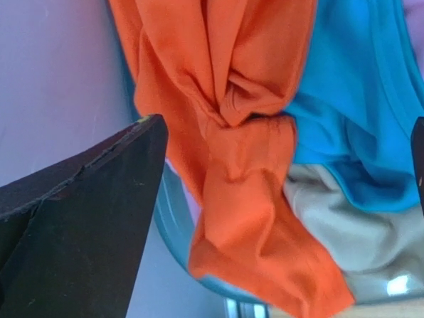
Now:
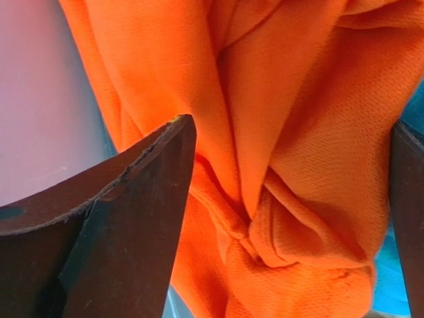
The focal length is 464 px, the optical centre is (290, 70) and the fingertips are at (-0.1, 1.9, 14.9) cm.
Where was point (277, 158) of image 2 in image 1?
[235, 59]
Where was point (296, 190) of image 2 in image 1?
[247, 75]
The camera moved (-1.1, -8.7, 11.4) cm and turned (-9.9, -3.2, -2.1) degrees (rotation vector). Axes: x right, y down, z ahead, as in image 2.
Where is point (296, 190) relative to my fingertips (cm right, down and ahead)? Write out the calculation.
Match in image 1: (247, 75)
Lens distortion: small
Corrected for the turn = (247, 75) rotated by (9.9, 3.2, 2.1) degrees = (274, -7)
Disparity in y = -7 - 190 = -197 px
Pixels from centre = -7 - 70 = -77 px
Depth = (focal length · move down - pixels from centre · move ahead) / disparity = (464 · (-8.7) - (-77) · 11.4) / (-197) = (-4036.8 - (-877.8)) / (-197) = -3159 / (-197) = 16.0 cm
Right of the camera = (x - centre x) · depth / focal length = (296 - 290) · 16.0 / 464 = 0.2 cm
Down from the camera = (y - centre y) · depth / focal length = (190 - 70) · 16.0 / 464 = 4.1 cm
From the fingertips = (right, down, depth) - fingertips = (0.2, 4.1, 16.0) - (-0.1, 1.9, 14.9) = (0.3, 2.2, 1.1) cm
Would the fingertips close on that exact spot? no
